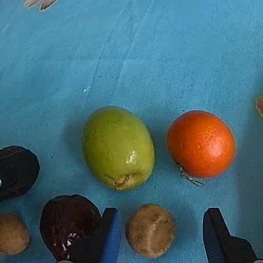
Input: Planning a pinch grasp on the tan fruit at x=150, y=231: how wide is it? Tell me briefly.
Output: Best guess: 2.4 cm.
Input: Tell me which of the tan fruit at x=150, y=231 and the blue cloth at x=183, y=39 sits nearer to the lens. Tell me briefly.
Output: Closer: the tan fruit
